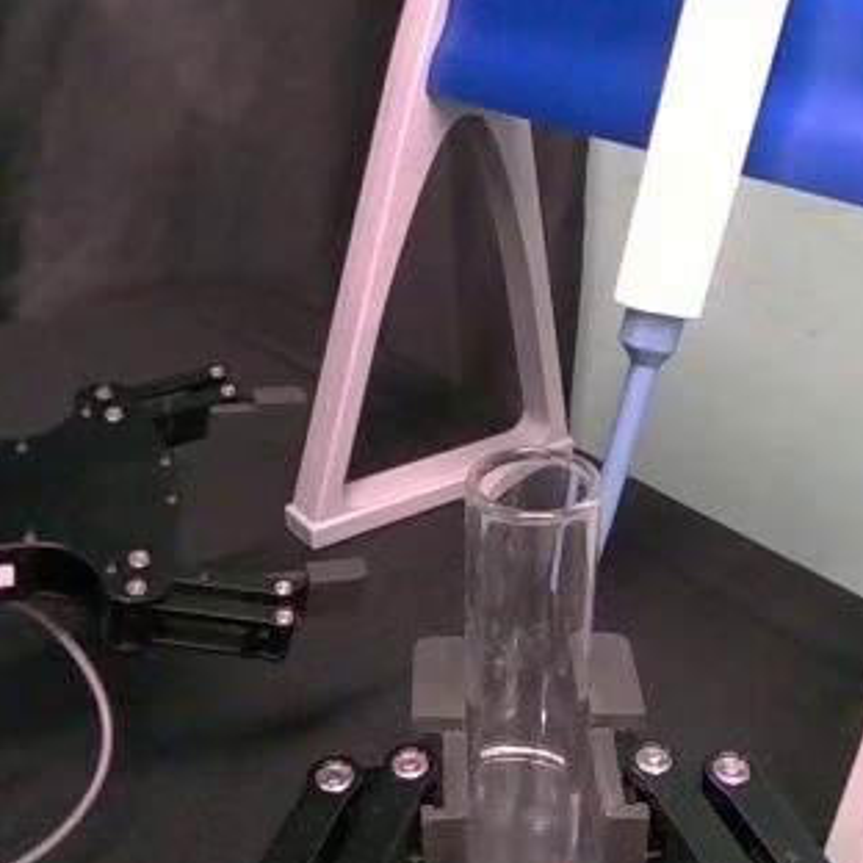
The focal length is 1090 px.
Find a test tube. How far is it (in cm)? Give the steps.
Position in the image: (529, 496)
Opposite edges: (468, 669), (587, 669)
Apparent span = 587 − 468 = 119 px
Actual span ≈ 1.6 cm
Distance = focal length × actual span ÷ apparent span = 1090 × 1.6 ÷ 119 = 14.7 cm
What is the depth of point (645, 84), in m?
0.372
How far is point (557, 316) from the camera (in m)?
0.942
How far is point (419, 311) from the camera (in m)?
0.943
